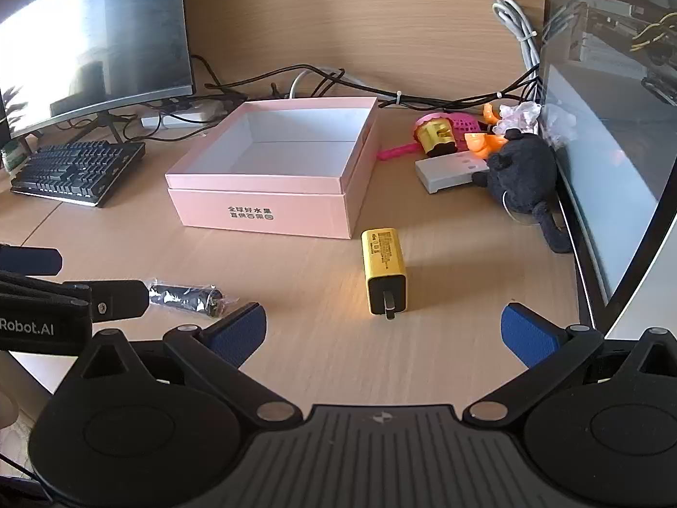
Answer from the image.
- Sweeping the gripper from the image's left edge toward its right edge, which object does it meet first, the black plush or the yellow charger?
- The yellow charger.
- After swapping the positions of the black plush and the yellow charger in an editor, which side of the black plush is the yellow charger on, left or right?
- Right.
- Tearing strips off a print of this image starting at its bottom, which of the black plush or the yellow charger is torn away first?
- The yellow charger.
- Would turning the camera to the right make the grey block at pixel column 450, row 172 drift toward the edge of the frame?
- No.
